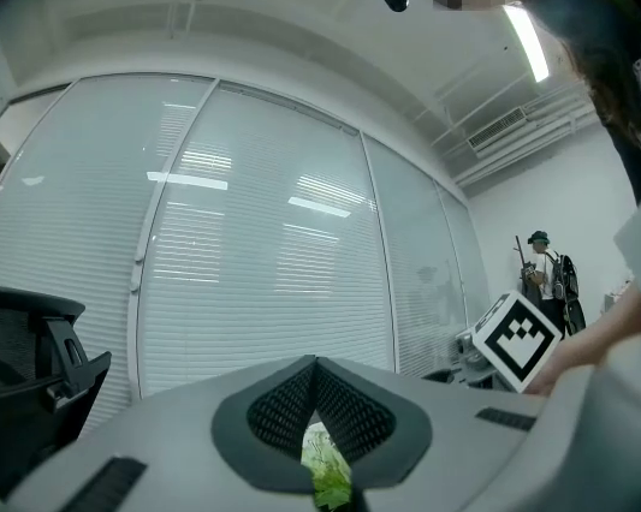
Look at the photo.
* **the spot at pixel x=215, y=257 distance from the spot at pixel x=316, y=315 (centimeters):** 43.5
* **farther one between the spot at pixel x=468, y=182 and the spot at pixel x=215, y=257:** spot at pixel x=468, y=182
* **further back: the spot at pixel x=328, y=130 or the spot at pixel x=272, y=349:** spot at pixel x=328, y=130
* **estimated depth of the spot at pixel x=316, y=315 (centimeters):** 69.1
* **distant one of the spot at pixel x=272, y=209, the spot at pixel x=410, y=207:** spot at pixel x=410, y=207
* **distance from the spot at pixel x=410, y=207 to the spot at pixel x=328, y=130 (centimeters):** 80.0
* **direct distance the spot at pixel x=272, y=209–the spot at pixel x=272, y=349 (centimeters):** 54.7
